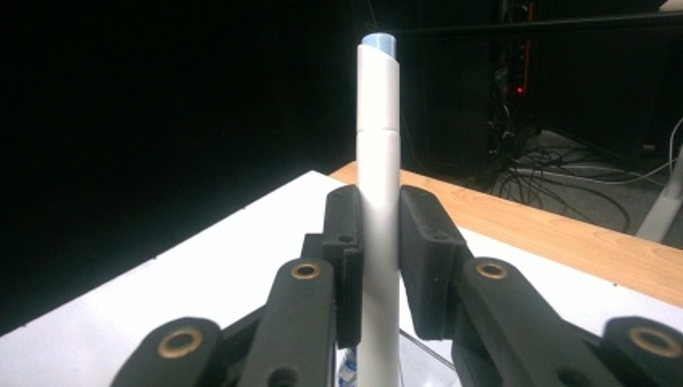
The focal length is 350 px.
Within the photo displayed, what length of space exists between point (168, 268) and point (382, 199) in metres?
0.387

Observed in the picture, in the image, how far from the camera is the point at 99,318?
34.7 cm

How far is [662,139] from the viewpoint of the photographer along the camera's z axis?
1.338 meters

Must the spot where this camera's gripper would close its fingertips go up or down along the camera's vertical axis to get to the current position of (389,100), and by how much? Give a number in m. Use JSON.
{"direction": "up", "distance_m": 0.029}

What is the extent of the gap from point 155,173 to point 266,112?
38.6cm

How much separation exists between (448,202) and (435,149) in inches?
47.63

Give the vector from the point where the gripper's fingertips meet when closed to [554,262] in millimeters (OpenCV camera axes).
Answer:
(197, 60, 222)

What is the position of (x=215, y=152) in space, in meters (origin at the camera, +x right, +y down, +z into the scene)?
(-0.360, -0.116, 0.997)

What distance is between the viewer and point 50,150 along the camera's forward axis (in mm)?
718

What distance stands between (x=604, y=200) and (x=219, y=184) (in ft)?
5.013

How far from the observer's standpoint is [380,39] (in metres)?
0.087

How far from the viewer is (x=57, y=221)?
2.453 ft

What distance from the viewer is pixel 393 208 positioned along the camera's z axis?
0.287 feet

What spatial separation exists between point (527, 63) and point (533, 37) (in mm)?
979

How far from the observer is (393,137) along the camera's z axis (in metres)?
0.086

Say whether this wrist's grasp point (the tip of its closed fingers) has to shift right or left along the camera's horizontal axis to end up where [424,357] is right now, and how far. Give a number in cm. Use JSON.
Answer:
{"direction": "right", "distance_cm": 5.2}

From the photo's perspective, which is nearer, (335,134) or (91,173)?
(91,173)

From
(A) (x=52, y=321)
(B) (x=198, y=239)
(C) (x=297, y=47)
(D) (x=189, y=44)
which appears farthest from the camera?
(C) (x=297, y=47)

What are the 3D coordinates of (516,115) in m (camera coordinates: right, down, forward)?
(0.912, -0.406, 1.819)

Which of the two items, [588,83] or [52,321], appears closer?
[52,321]

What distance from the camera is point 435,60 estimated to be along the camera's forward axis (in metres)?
1.415

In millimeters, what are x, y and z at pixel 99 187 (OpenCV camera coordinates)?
(-553, -12, 793)

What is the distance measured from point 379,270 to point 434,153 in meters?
1.601

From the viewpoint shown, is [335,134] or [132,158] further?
[335,134]

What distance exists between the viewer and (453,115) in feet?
4.924

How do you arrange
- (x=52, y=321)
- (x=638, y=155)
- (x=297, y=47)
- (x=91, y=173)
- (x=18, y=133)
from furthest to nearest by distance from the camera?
(x=638, y=155) > (x=297, y=47) > (x=91, y=173) > (x=18, y=133) > (x=52, y=321)

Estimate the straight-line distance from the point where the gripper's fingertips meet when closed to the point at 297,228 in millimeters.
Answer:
325
